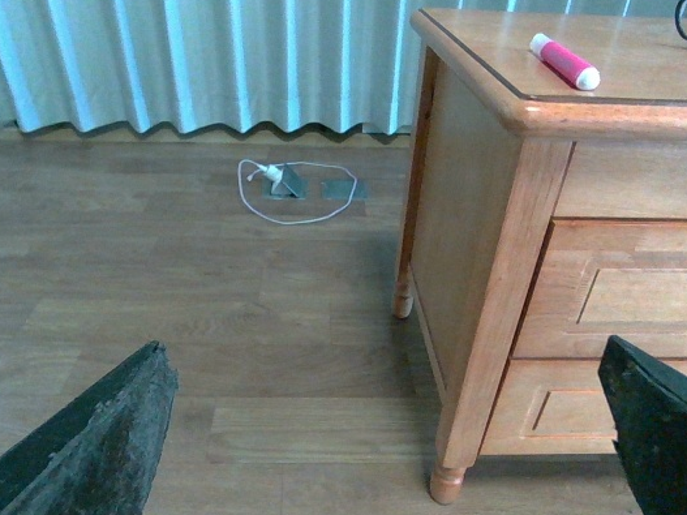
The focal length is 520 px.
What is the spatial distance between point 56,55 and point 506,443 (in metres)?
1.504

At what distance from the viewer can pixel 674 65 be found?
448 millimetres

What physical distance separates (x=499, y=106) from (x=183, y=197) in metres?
1.062

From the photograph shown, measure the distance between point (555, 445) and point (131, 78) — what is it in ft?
4.587

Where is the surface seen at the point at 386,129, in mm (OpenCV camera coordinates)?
(134, -399, 1630)

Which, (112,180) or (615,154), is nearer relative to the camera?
(615,154)

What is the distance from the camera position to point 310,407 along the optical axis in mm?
769

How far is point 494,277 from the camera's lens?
42.8cm

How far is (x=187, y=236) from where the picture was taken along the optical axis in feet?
3.738

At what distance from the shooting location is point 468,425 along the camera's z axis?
0.543 metres

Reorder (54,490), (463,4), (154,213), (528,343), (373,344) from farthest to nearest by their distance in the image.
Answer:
(463,4) → (154,213) → (373,344) → (528,343) → (54,490)

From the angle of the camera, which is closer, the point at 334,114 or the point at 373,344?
the point at 373,344

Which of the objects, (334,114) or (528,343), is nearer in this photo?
(528,343)

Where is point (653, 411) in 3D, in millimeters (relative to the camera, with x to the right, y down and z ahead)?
(50, 25, 85)

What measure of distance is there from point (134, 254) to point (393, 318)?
1.805 ft

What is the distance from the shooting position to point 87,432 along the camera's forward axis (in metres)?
0.072

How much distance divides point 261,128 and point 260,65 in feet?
0.709

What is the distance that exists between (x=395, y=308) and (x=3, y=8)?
129.5 cm

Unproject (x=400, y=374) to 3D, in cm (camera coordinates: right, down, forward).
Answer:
(9.1, 18.8, 83.4)

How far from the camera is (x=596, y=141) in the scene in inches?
14.35

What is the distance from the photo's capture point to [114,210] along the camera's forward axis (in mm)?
1217

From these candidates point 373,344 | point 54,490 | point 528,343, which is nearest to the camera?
point 54,490

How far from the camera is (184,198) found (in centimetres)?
128.3
